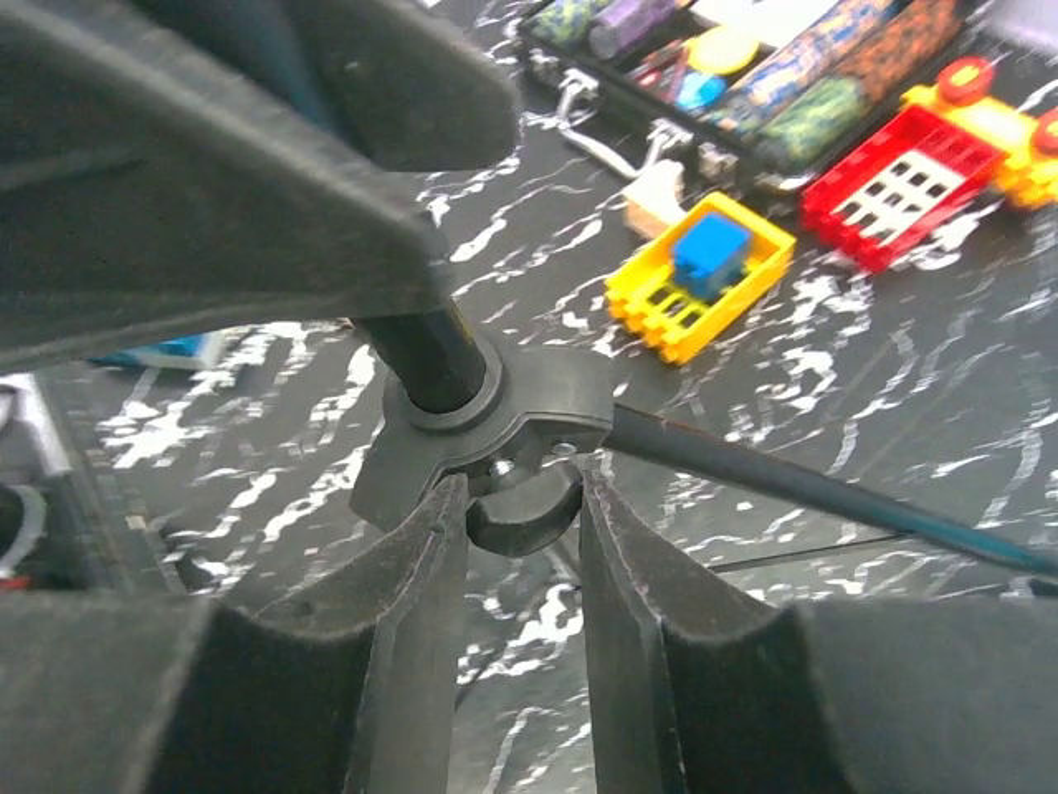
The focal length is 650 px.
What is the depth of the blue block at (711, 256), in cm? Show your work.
Actual size ≈ 5.0 cm
Edges: (683, 285), (742, 227)
Size in pixels = sqrt((742 - 683)^2 + (285 - 227)^2) = 83 px
Distance from the camera = focal length * actual size / size in pixels = 650 * 5.0 / 83 = 39.2 cm
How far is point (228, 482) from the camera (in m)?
0.433
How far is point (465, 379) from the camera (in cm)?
13.9
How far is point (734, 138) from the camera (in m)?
0.437
